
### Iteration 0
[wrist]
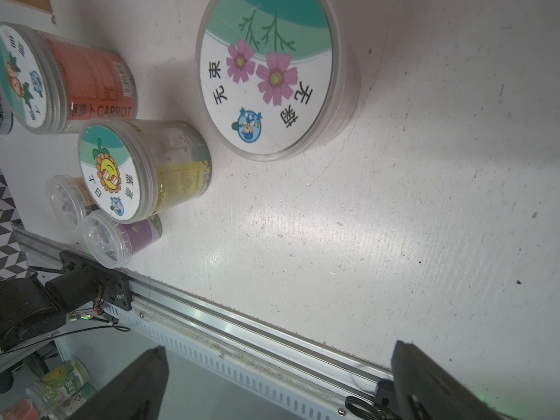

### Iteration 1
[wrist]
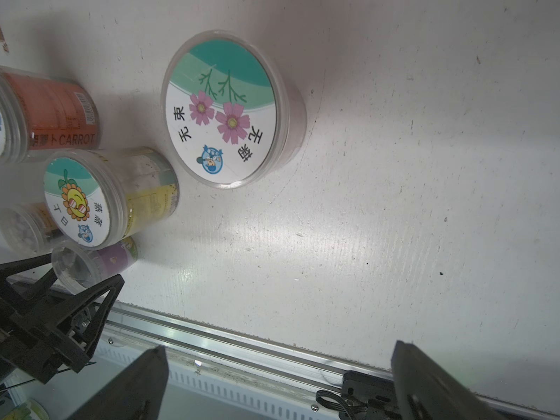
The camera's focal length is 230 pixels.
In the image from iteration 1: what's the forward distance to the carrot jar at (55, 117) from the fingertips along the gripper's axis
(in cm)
18
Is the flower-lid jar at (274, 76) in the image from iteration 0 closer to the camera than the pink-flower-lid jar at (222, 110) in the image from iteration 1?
Yes
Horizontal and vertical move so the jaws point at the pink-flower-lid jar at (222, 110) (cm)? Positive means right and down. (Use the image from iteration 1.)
[-3, -8]
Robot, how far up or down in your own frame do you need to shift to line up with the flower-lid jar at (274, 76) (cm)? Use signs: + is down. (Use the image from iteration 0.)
-10
